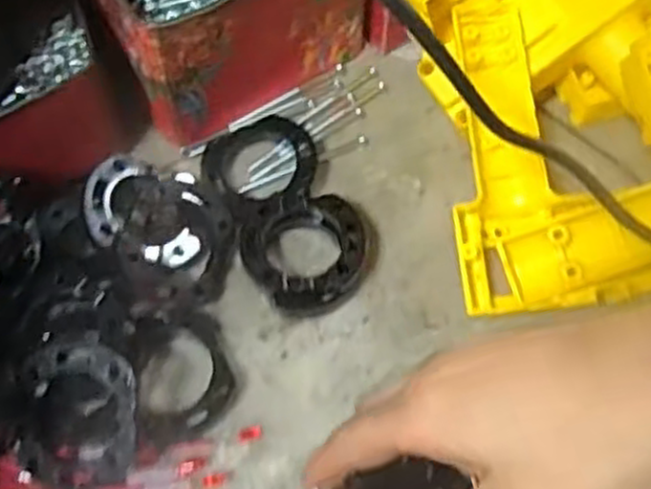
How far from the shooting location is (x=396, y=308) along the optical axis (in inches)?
14.20

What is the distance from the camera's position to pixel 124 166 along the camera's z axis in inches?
14.14

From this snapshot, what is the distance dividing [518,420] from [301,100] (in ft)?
0.798

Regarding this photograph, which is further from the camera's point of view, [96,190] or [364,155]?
[364,155]

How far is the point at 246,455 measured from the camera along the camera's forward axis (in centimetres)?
32.5

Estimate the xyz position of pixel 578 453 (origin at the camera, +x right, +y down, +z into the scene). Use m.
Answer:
(0.070, 0.057, 0.209)

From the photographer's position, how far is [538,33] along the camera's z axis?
39.1 centimetres

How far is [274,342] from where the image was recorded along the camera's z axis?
0.353 metres

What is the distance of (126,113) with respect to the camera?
15.53 inches

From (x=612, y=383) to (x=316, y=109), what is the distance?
24.5cm

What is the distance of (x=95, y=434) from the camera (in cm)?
32.8

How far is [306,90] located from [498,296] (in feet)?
0.505

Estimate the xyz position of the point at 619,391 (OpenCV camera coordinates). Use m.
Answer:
(0.081, 0.040, 0.208)

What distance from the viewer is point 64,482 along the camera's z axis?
0.309m

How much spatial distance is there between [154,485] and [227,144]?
17.3cm

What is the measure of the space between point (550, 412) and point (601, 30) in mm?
236

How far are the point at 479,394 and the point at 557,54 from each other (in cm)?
22.4

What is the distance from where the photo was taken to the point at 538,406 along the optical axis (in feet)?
0.706

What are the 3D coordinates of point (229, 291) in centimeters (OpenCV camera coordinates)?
(-4.5, 2.2, 36.2)
